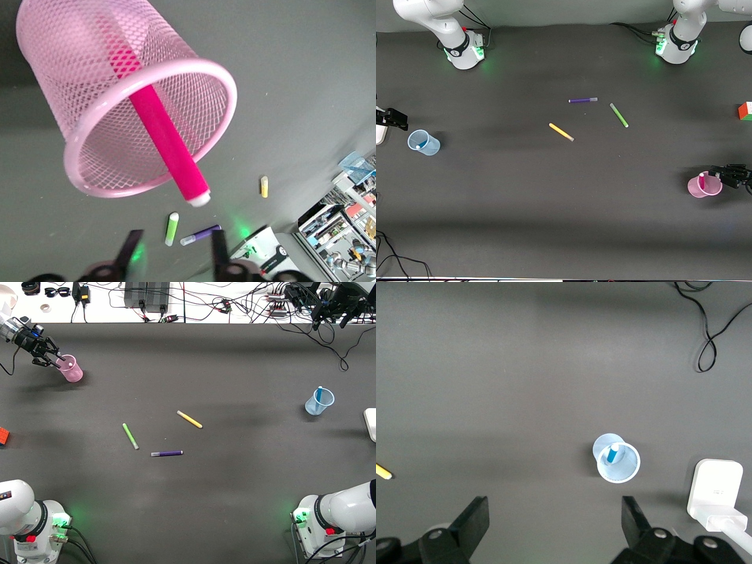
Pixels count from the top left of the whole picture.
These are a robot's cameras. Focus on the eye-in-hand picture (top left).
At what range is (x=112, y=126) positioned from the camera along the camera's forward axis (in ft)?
0.635

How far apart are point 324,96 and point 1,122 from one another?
1.487ft

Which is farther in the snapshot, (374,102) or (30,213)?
(374,102)

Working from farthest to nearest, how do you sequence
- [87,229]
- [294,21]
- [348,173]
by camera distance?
1. [348,173]
2. [87,229]
3. [294,21]

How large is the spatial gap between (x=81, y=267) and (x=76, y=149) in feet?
1.366

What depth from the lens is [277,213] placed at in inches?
43.09

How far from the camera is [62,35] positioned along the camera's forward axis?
0.468 ft

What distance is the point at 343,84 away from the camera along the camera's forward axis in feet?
1.646

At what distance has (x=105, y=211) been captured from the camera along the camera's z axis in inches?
14.85

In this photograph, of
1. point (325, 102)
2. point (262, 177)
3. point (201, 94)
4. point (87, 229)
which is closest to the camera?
point (201, 94)

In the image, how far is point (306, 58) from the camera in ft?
1.198

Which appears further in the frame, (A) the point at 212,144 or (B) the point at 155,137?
(A) the point at 212,144

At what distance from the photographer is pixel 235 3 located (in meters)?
0.240

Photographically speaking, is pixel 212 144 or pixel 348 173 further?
pixel 348 173

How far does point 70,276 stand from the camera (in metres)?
0.471

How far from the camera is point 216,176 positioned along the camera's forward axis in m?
0.496

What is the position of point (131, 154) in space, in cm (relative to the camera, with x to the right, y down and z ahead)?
(-3.4, 0.8, 18.5)

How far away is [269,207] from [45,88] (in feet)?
2.877

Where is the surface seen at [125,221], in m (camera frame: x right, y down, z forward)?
(-0.089, 0.114, 0.431)

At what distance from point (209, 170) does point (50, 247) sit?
23.3 centimetres

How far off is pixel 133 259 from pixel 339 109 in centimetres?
56.5

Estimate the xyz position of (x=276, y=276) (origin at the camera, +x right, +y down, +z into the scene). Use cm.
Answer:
(3.3, 5.0, 11.1)

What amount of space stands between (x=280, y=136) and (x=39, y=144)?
1.277 ft
